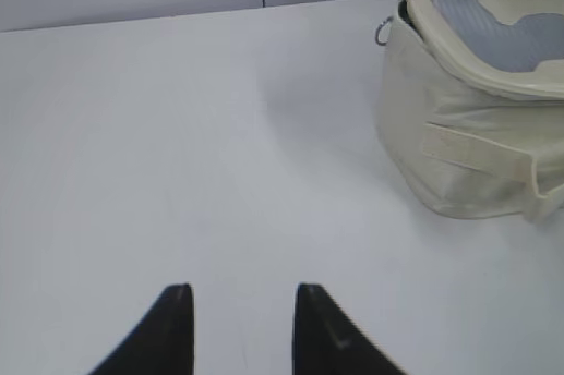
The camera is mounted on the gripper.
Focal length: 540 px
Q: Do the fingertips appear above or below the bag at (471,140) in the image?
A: Below.
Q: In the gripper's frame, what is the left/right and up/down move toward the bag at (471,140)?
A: Right by 17.2 centimeters, down by 4.1 centimeters.
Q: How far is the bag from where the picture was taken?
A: ~39.4 centimeters.
